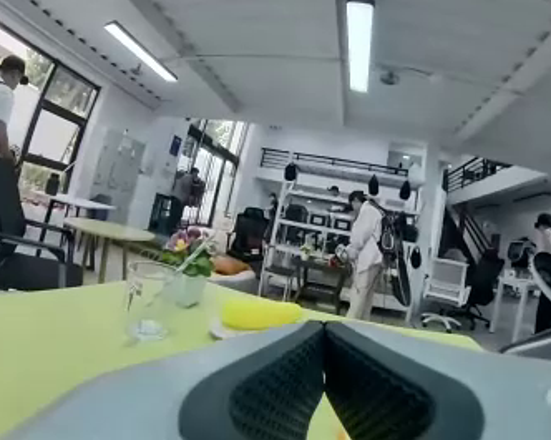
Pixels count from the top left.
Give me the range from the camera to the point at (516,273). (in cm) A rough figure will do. I'd say 223 centimeters.
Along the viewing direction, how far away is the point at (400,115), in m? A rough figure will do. Close to 3.17 meters.
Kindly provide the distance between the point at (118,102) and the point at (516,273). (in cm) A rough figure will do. It's about 636 centimeters.
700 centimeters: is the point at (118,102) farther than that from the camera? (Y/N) N
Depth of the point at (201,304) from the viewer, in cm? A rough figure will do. It's roughly 52 centimeters from the lens.
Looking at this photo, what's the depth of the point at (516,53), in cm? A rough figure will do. About 134 centimeters from the camera.
